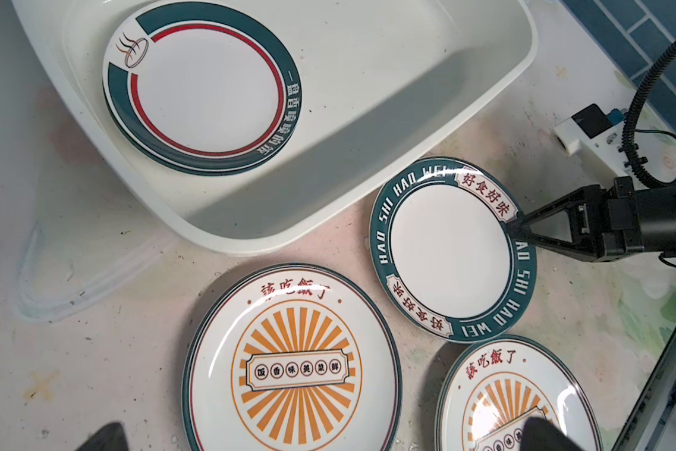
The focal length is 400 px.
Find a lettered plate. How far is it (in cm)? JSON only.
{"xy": [292, 377], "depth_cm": 33.4}
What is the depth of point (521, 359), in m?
0.393
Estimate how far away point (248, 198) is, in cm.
37.1
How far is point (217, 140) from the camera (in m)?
0.363
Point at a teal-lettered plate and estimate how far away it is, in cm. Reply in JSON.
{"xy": [201, 72], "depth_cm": 37.9}
